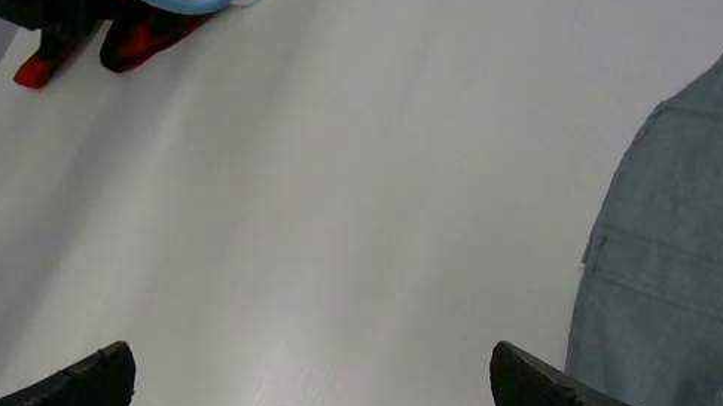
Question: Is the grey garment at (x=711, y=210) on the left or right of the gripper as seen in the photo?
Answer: right

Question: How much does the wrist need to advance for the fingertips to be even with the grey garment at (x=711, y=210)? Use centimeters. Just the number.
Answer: 15.8

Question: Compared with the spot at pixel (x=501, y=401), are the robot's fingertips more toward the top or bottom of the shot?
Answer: top

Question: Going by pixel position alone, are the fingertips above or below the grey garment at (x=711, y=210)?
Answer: below

